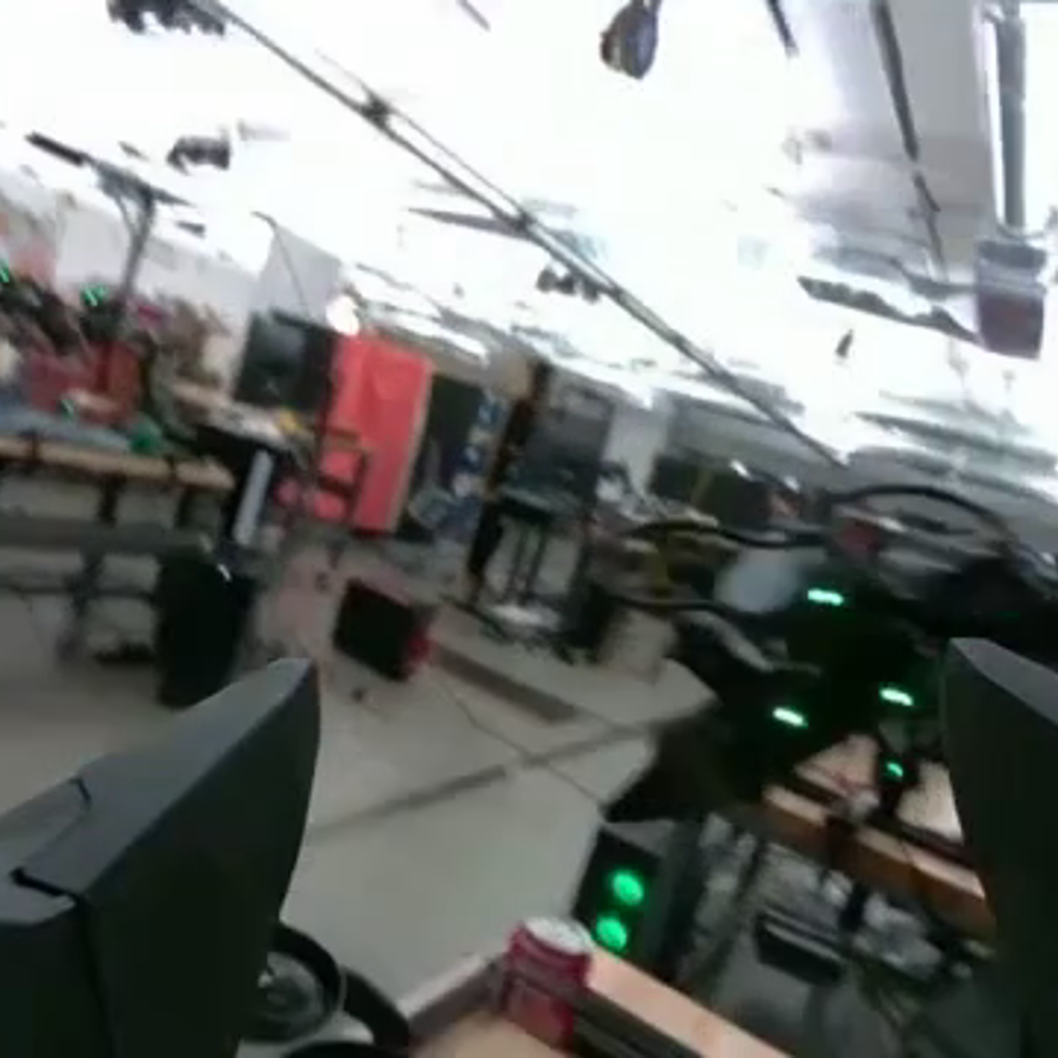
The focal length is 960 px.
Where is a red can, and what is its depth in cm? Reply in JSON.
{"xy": [551, 950], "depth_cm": 71.7}
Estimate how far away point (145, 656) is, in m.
3.887
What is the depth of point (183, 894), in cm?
7.4
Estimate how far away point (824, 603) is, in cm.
52.9
